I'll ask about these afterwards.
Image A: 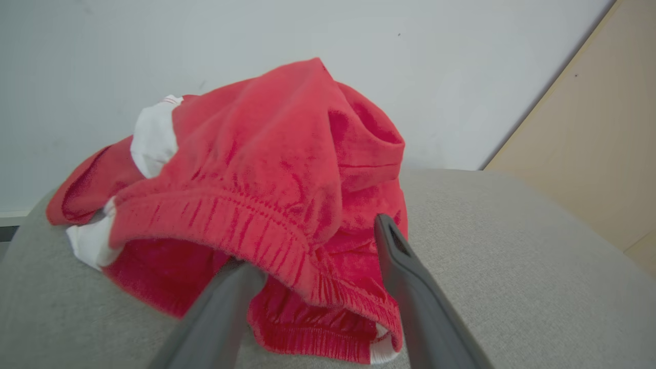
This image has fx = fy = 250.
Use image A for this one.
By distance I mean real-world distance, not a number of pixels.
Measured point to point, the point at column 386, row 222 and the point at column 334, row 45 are 18.9 inches apart.
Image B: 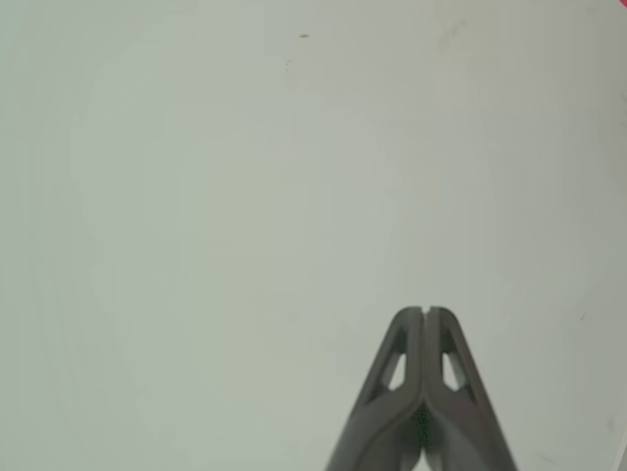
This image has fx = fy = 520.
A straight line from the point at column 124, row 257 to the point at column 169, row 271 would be 2.3 inches long.
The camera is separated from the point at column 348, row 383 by 29.9 inches.
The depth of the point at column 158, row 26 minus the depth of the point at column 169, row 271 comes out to -4.3 inches.
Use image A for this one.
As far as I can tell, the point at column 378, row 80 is 21.9 inches from the camera.
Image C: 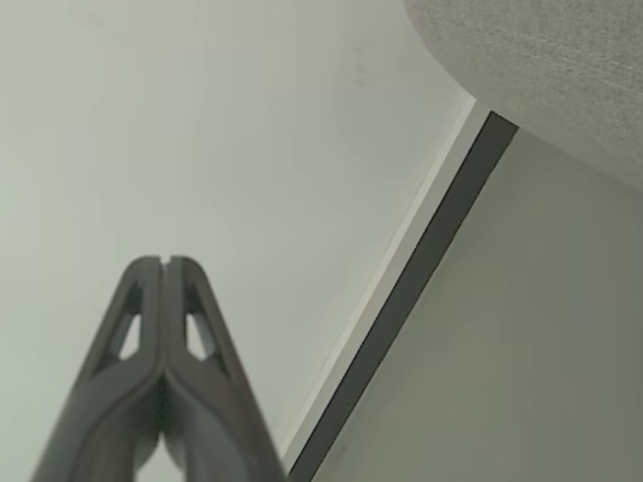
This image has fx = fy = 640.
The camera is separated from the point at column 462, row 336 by 30.9 inches.
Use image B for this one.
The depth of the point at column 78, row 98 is 26.3 inches.
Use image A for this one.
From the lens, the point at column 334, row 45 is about 18.4 inches away.
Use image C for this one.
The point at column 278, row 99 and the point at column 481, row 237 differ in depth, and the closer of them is the point at column 278, row 99.
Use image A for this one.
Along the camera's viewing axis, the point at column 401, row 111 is 25.3 inches out.
